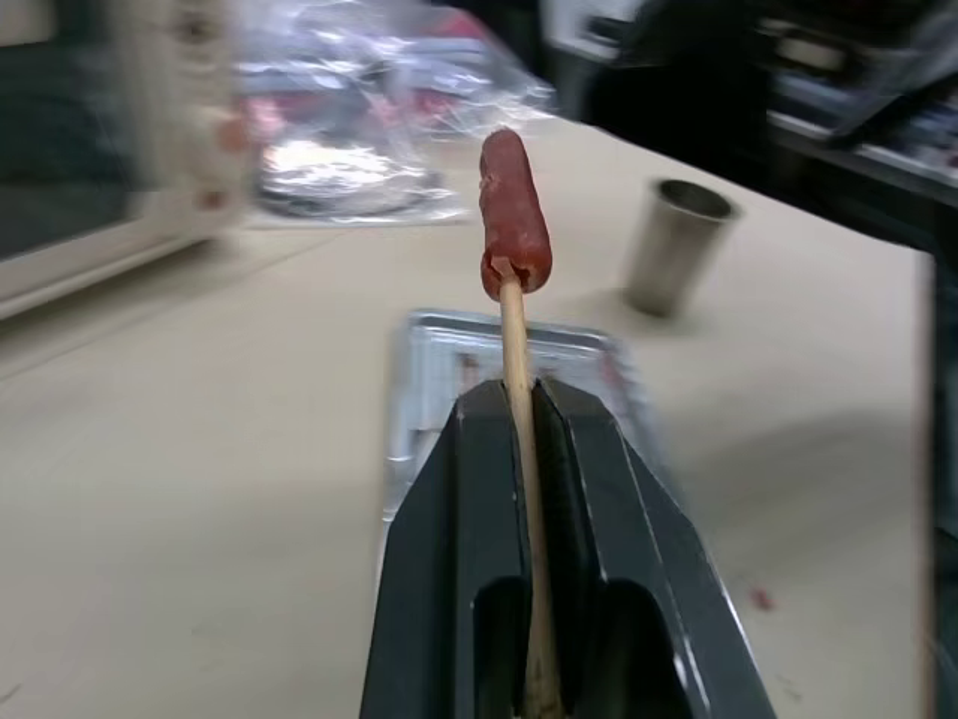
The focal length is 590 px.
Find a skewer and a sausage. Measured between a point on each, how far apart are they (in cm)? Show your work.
Skewer: pixel (518, 352), depth ≈ 10.1 cm
Sausage: pixel (512, 211), depth ≈ 13.1 cm
Difference in the image plane ≈ 3.2 cm
Depth difference = 13.1 - 10.1 = 3.0 cm
Total distance = sqrt(difference in the image plane^2 + depth difference^2) = sqrt(3.2^2 + 3.0^2) = 4.4 cm
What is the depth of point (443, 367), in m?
0.313
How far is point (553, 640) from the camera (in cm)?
6.8
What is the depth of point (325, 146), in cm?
47.5
